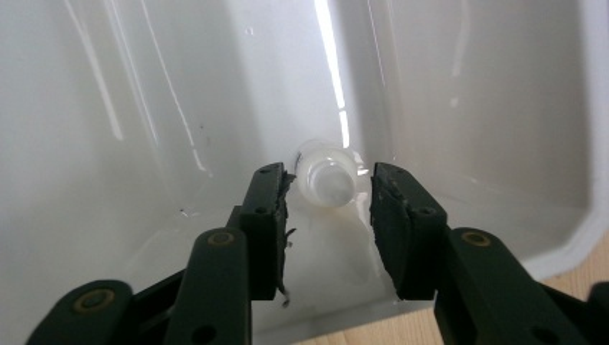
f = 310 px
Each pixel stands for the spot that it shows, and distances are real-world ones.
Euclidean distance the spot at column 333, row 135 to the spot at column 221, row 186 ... 80 mm.
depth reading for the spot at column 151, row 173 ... 197 mm.
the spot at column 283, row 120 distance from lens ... 199 mm.
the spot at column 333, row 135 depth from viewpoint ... 203 mm.
